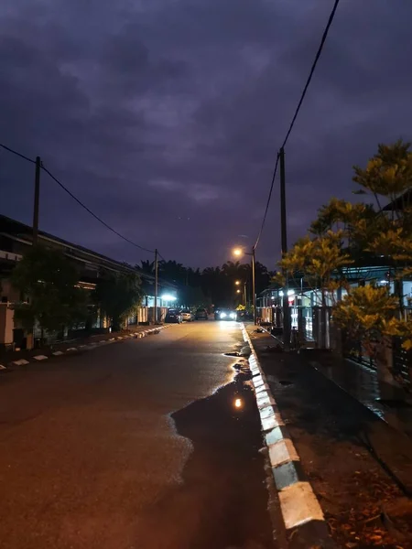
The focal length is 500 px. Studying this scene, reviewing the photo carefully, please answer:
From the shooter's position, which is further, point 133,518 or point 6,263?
point 6,263

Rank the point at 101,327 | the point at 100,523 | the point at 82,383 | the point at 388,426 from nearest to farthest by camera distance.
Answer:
the point at 100,523, the point at 388,426, the point at 82,383, the point at 101,327

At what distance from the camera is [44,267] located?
1978 centimetres

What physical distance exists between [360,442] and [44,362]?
42.6 feet

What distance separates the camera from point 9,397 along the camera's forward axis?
1037 centimetres

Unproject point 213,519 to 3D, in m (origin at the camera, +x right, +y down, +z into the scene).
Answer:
(0.07, 2.24, 4.55)

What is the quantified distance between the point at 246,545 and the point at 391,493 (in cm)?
172

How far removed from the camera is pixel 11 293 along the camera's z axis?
72.1 ft

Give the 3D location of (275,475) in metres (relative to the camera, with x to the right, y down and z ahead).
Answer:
(0.80, 2.33, 5.76)

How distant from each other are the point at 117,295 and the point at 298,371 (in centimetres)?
2107

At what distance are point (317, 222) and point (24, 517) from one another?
15.0 feet

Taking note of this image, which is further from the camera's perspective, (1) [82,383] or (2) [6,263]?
(2) [6,263]

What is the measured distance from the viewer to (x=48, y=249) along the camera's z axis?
20641 millimetres

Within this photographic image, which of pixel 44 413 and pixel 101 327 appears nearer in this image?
pixel 44 413

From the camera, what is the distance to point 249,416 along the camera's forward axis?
904 centimetres

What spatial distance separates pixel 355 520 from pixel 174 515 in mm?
1618

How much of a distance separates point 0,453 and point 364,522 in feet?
14.8

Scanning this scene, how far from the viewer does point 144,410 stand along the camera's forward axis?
909 cm

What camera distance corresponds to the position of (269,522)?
4.47 meters

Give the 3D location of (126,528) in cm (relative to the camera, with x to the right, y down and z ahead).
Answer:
(-68, 218, 426)

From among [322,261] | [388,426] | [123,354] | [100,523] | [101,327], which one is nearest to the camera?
[100,523]

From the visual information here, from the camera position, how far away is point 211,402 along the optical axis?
1023 cm

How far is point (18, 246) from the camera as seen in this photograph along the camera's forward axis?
79.7ft
